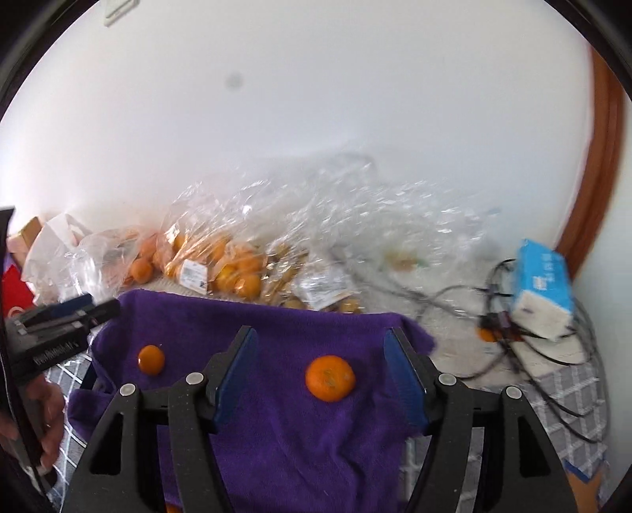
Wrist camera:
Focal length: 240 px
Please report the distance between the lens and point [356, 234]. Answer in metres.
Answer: Roughly 0.271 m
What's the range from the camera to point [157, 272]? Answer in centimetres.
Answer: Roughly 32.8 cm
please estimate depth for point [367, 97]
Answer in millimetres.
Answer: Roughly 233 mm
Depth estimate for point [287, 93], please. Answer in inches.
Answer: Roughly 9.3 in
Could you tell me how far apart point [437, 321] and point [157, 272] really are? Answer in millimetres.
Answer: Roughly 406 mm
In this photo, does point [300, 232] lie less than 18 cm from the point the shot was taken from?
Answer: No
